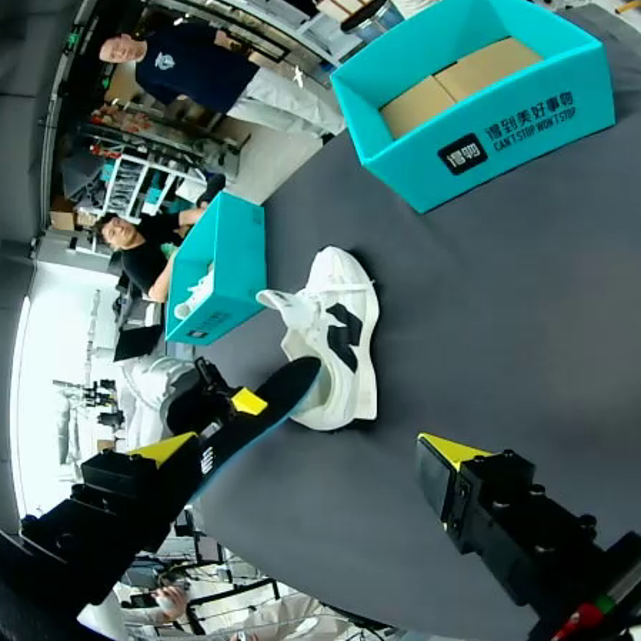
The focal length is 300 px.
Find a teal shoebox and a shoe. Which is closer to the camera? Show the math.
Teal shoebox: pixel (227, 236), depth ≈ 66.0 cm
Shoe: pixel (330, 317), depth ≈ 41.7 cm
Comparison: 41.7 < 66.0
Closer to the camera: shoe
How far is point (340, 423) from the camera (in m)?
0.396
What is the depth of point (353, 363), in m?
0.413
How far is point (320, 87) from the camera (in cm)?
201.8
